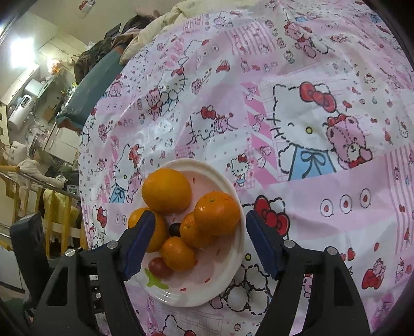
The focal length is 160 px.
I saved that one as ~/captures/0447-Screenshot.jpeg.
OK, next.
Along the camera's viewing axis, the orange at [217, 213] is thirteen centimetres out.
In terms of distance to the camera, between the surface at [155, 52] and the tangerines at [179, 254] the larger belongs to the surface at [155, 52].
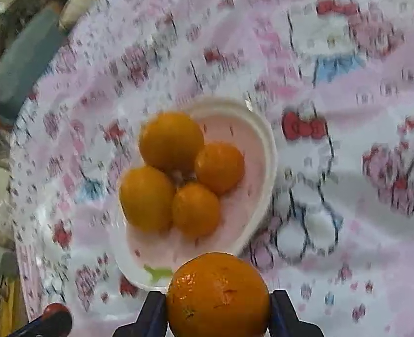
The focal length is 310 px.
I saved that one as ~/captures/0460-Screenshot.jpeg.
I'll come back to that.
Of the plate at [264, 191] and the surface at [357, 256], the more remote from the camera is the plate at [264, 191].
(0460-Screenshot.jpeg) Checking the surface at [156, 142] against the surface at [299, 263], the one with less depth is the surface at [299, 263].
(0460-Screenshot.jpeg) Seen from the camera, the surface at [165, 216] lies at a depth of twenty-eight centimetres.
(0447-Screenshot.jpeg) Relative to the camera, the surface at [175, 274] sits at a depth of eighteen centimetres.
